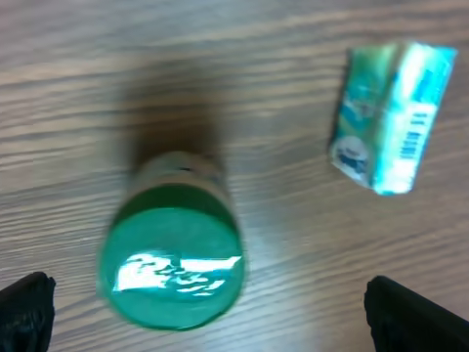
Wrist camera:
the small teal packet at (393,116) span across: 5.3 centimeters.
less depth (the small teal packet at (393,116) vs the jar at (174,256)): The jar.
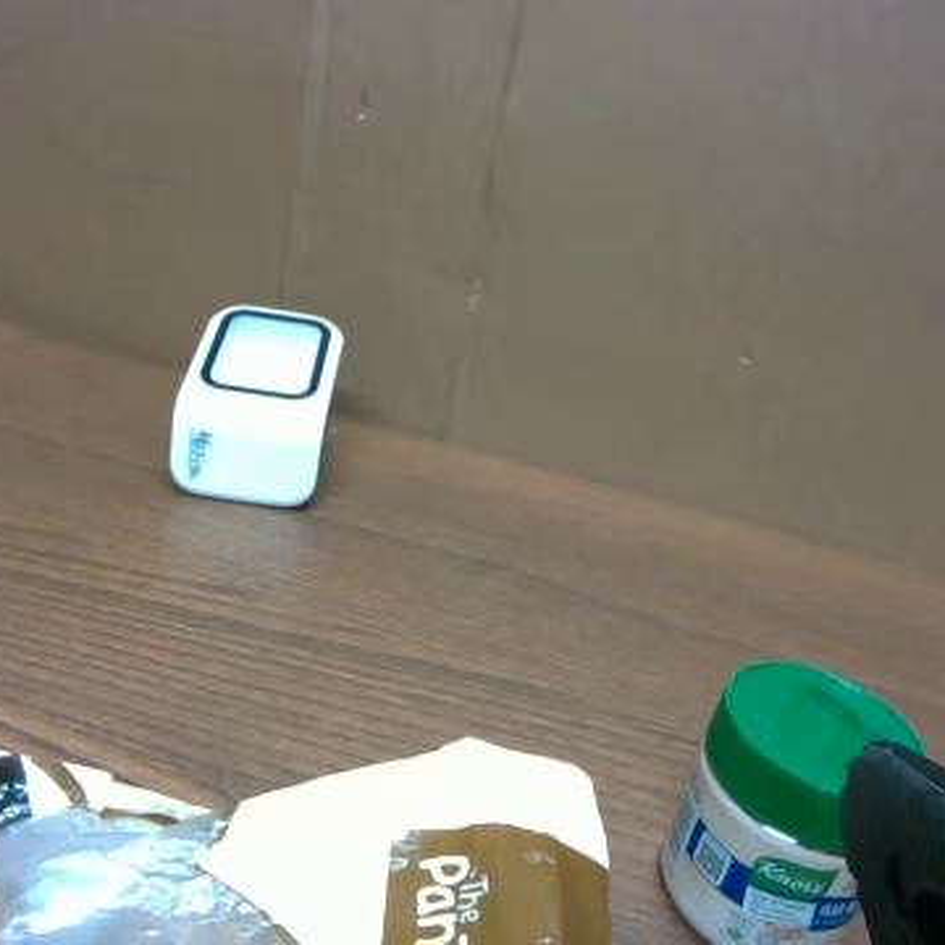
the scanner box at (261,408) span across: 9.0 centimeters.
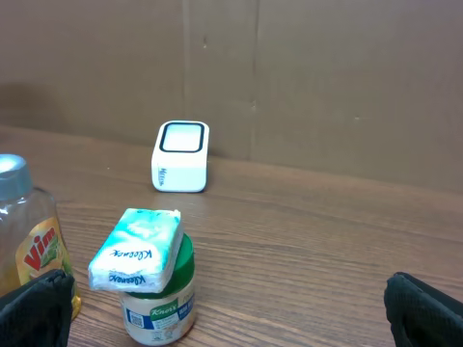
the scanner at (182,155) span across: 8.9 centimeters.
